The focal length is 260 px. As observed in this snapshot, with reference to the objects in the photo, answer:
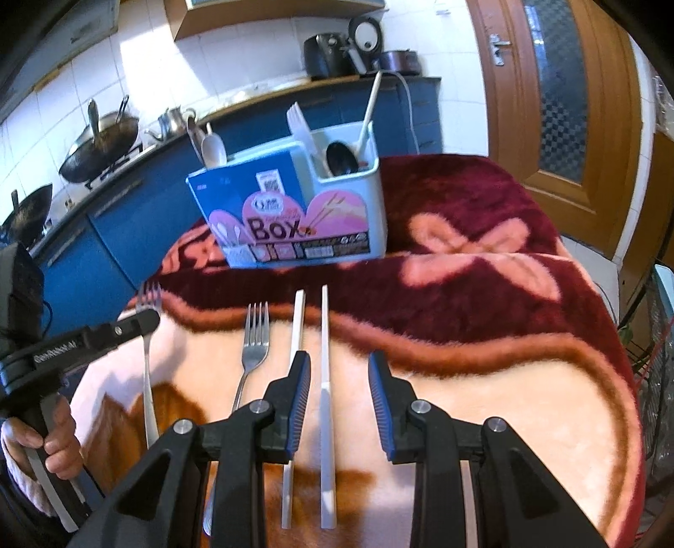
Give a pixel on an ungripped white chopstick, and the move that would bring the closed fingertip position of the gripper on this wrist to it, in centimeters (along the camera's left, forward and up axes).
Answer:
(325, 379), offset (0.9, 2.6, -1.8)

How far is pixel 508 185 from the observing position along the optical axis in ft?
0.924

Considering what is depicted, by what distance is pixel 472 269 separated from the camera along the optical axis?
7.64 inches

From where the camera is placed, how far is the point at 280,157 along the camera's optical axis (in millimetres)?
173

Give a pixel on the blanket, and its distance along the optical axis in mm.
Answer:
[484, 379], 131 mm

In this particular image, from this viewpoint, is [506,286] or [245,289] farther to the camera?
[245,289]

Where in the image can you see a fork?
[145, 358]

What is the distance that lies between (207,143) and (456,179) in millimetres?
336

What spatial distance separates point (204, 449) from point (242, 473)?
2.3 cm

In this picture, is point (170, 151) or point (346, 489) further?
point (170, 151)

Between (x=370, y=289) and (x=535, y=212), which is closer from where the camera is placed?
(x=370, y=289)

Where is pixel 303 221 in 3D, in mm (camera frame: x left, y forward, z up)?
(30, 217, 62)

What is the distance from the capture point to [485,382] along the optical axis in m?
0.129

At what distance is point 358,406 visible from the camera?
141mm

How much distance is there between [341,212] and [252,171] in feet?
0.272

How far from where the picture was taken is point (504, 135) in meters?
0.935

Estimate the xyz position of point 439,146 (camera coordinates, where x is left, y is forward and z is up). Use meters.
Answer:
(-0.586, 1.242, 0.847)

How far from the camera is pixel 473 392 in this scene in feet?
0.417

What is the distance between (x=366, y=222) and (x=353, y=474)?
19.0 centimetres

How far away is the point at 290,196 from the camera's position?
0.199 metres
